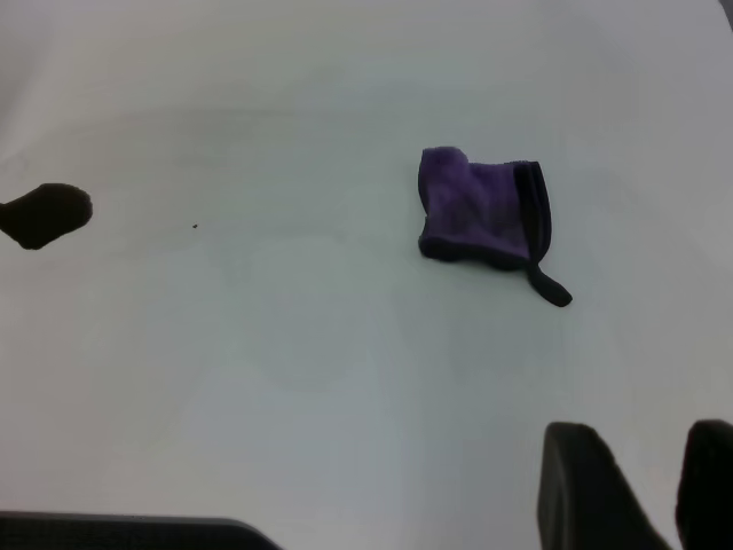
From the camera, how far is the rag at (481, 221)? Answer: 22.2 in.
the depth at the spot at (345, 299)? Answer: 21.7 in.
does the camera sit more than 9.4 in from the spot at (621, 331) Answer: Yes.
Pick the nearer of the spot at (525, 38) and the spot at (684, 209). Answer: The spot at (684, 209).
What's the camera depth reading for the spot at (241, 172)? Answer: 24.8 in.
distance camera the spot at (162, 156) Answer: 25.3 in.
